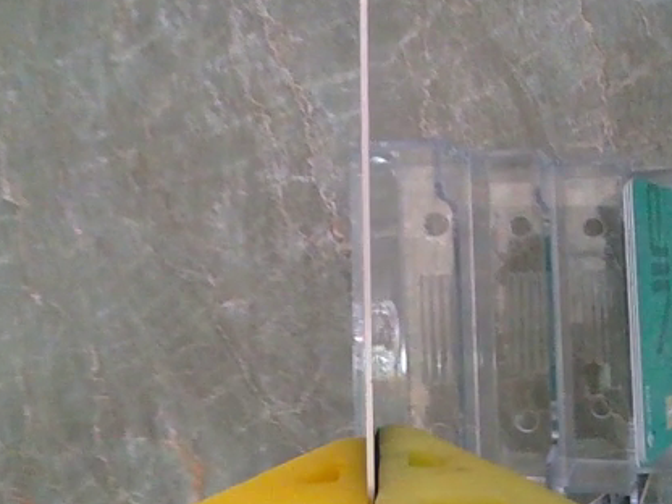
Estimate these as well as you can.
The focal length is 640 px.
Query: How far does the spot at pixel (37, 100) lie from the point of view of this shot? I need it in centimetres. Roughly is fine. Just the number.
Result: 31
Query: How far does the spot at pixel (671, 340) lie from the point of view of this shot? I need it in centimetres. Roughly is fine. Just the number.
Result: 21
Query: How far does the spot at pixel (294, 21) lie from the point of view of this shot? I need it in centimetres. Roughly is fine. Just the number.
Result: 27
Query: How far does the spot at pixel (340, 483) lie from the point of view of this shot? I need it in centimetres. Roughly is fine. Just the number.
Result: 8
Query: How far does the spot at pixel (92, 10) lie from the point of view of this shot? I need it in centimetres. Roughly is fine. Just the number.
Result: 30
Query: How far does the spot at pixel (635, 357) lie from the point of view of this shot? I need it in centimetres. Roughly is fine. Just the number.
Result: 18
